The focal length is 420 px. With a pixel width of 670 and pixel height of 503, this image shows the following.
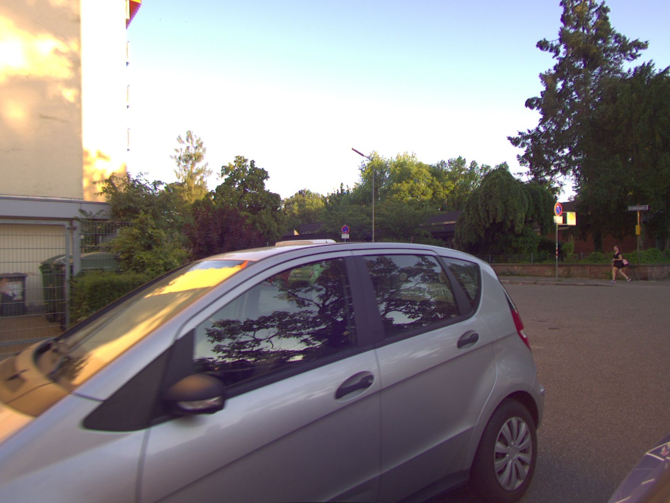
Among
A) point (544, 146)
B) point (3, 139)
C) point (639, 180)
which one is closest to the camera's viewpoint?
point (3, 139)

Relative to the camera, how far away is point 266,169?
50.8 meters

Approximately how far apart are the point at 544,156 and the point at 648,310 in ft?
73.0

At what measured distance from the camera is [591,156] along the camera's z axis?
2541 centimetres

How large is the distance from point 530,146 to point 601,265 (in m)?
14.7

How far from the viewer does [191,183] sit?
66.4 m

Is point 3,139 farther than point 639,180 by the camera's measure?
No

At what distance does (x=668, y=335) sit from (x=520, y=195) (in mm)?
16718

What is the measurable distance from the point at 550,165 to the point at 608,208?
510 cm

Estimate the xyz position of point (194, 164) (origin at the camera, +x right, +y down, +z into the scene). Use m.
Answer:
(-23.66, -14.00, 69.06)

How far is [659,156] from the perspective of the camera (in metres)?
25.7

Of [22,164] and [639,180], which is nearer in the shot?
[22,164]

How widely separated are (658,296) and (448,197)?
56512 mm

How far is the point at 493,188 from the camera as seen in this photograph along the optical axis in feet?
78.0

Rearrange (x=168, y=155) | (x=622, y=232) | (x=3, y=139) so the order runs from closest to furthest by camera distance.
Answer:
1. (x=3, y=139)
2. (x=622, y=232)
3. (x=168, y=155)

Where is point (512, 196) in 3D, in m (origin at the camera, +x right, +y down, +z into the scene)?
(9.64, -2.90, 22.83)

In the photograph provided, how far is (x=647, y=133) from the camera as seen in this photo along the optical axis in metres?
23.5

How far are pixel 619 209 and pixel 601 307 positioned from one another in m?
18.8

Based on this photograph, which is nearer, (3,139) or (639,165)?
(3,139)

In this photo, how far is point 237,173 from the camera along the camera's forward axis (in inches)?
1925

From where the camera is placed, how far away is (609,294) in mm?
13735

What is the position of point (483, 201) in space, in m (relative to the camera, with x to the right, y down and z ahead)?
(8.44, -2.75, 23.83)

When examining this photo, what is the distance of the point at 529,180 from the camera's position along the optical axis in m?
30.7
